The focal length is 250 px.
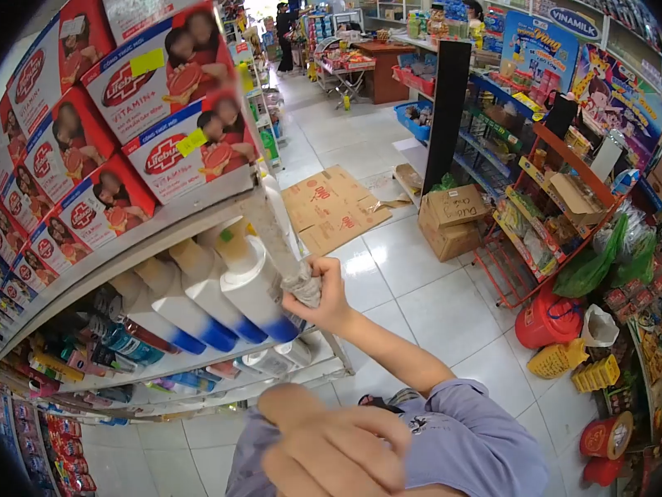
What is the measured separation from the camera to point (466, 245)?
1.33 meters

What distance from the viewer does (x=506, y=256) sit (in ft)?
4.38

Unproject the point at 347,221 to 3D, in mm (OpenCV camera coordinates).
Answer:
(114, -182, 1716)

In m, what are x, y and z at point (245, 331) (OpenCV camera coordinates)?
(-0.134, 0.128, 0.366)

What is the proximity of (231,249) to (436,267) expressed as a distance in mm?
1422

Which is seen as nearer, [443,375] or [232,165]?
[232,165]

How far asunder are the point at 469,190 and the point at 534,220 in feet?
1.59

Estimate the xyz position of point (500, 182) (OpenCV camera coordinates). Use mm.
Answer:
(1115, -441, 1364)

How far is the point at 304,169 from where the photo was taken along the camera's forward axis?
2059 millimetres

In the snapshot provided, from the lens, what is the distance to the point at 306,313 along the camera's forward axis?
0.28m

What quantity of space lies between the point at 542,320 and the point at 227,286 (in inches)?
51.49

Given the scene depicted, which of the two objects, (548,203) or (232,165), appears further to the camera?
(548,203)

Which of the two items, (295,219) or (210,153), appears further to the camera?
(295,219)

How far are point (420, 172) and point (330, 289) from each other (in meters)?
1.57

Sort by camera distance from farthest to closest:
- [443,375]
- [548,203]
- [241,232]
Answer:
[548,203]
[443,375]
[241,232]

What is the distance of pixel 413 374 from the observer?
30.3cm

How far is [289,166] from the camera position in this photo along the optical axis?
6.933 ft

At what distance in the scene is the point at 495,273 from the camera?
4.333ft

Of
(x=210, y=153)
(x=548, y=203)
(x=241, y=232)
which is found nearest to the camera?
(x=210, y=153)

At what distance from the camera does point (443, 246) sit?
1.35 metres

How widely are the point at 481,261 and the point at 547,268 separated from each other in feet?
1.75

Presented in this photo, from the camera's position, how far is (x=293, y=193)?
1958mm

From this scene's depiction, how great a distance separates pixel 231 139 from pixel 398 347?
0.963 ft
